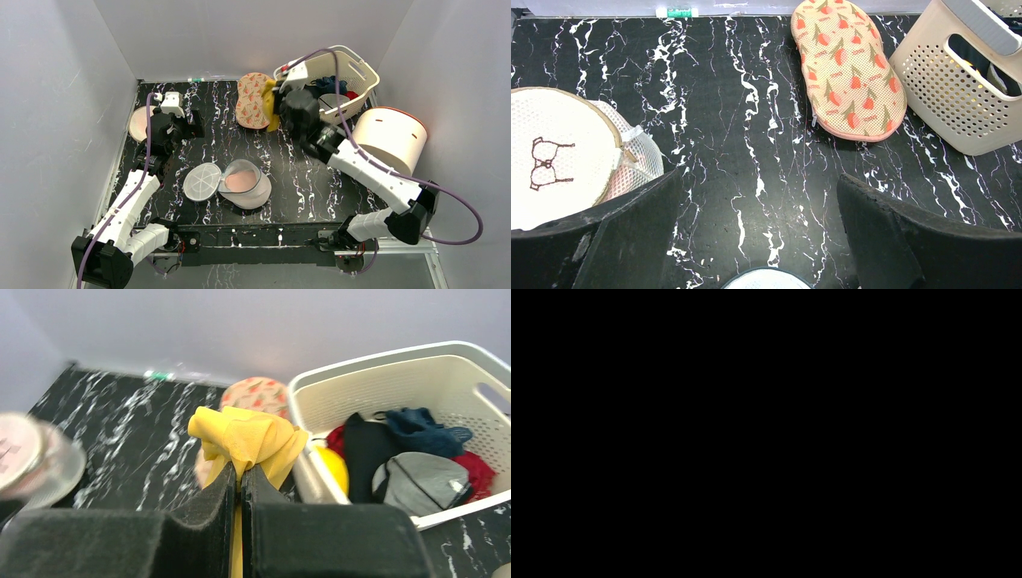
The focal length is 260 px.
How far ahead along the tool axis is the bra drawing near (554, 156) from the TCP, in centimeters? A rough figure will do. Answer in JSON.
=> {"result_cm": 8}
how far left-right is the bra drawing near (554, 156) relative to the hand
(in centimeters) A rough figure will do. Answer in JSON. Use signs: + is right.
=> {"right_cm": -22}
